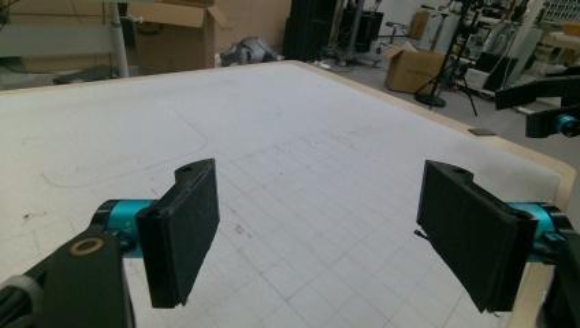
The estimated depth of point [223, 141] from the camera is 32.6 cm.
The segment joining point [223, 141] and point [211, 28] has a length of 214.3 cm.
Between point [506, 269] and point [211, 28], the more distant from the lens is point [211, 28].
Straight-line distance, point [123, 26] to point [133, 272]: 236.1 cm.
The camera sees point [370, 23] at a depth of 373.8 cm.
